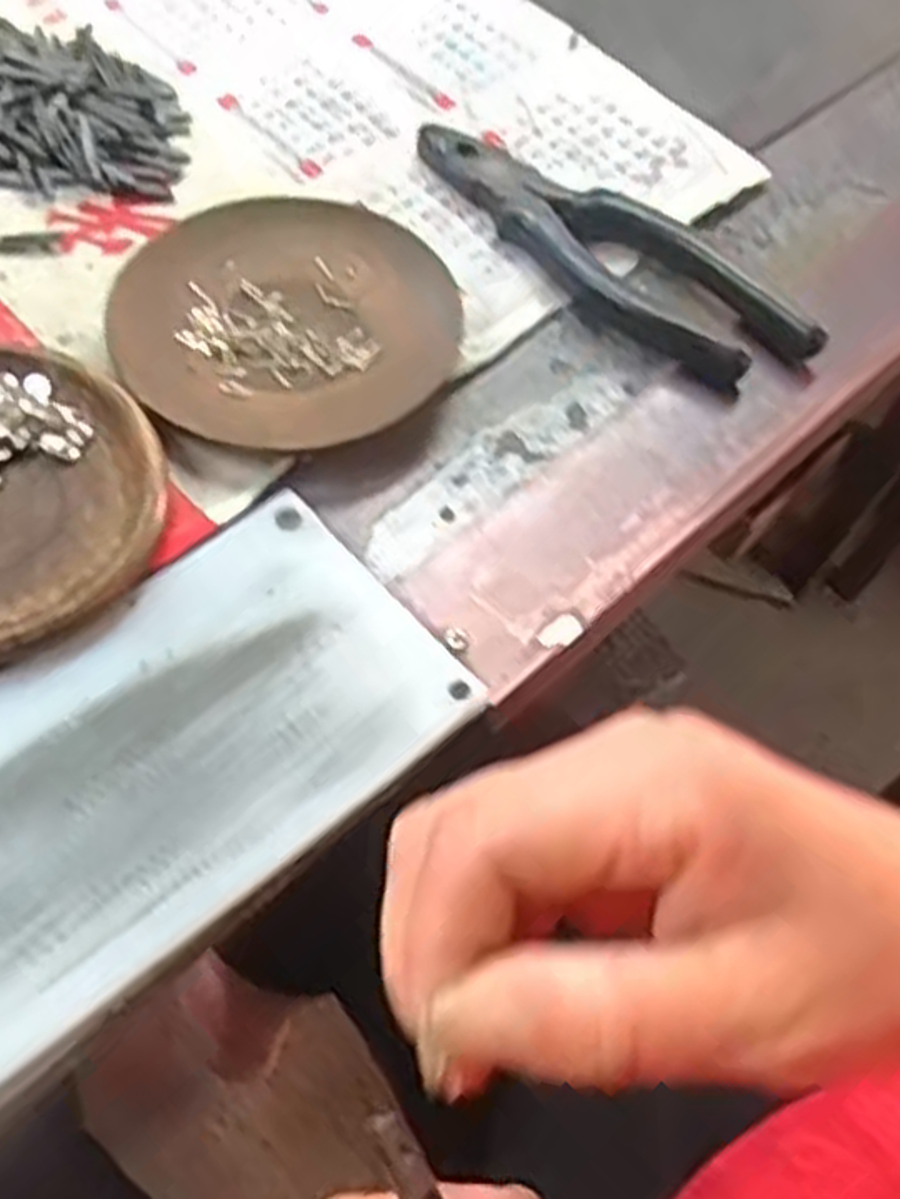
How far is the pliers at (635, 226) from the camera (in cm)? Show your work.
Opposite edges: (418, 132), (800, 365)
Actual span parallel to the image plane: about 16.5 cm
Span in the image = sqrt((800 - 418)^2 + (365 - 132)^2) = 447 px
Focal length: about 1170 px
Distance = focal length * actual span / span in the image = 1170 * 16.5 / 447 = 43.2 cm
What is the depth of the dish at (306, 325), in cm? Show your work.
Opposite edges: (104, 325), (464, 325)
Actual span parallel to the image plane: about 12.5 cm
Span in the image = 464 - 104 = 360 px
Distance = focal length * actual span / span in the image = 1170 * 12.5 / 360 = 40.6 cm
